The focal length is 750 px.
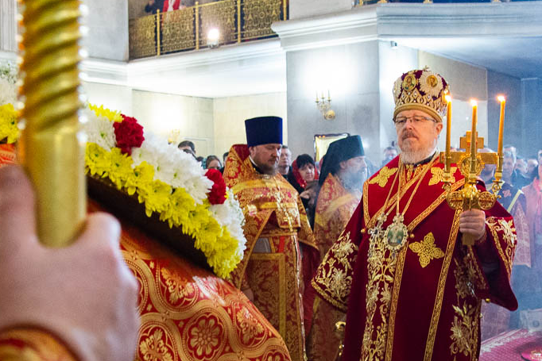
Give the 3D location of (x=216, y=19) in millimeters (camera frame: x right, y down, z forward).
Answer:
(-1124, -3333, 15836)

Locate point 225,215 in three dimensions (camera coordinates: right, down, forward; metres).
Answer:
(-0.10, 0.08, 1.66)

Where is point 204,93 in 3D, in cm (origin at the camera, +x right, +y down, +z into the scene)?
(-169, -222, 1939)

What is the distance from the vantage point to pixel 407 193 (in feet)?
11.4

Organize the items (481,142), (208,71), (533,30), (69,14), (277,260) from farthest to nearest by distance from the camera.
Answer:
(208,71), (533,30), (277,260), (481,142), (69,14)

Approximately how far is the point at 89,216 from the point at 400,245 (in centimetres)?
281

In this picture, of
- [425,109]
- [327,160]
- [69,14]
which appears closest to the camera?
[69,14]

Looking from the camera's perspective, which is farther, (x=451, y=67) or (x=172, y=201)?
(x=451, y=67)

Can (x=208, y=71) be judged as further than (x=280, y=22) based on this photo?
Yes

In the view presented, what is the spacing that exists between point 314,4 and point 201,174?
472 inches

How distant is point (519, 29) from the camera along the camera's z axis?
1266cm

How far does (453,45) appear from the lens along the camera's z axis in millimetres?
13567

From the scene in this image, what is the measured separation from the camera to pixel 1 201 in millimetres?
624

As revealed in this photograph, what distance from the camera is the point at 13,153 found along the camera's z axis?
1.55m

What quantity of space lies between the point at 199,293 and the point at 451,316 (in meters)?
1.99

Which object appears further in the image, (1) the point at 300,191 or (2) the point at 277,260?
(1) the point at 300,191

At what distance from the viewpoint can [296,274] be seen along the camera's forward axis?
5.29 meters

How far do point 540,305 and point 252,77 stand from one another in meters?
10.4

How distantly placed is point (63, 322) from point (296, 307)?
4.71 meters

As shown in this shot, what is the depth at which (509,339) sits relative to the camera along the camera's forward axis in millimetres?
6650

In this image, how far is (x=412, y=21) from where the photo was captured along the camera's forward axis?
1258 centimetres

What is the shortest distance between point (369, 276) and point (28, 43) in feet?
9.61

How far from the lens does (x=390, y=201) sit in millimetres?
3511
